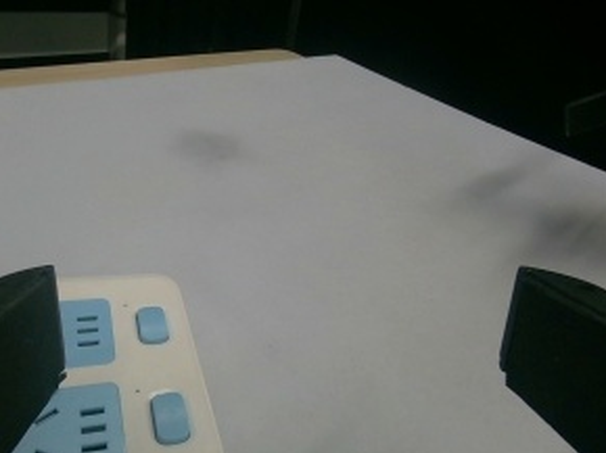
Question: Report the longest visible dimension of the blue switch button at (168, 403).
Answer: 1.8 centimetres.

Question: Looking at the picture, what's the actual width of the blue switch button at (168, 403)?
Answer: 1.1 centimetres.

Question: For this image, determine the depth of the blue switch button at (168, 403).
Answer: 16.1 centimetres.

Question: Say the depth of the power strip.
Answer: 14.8 centimetres.

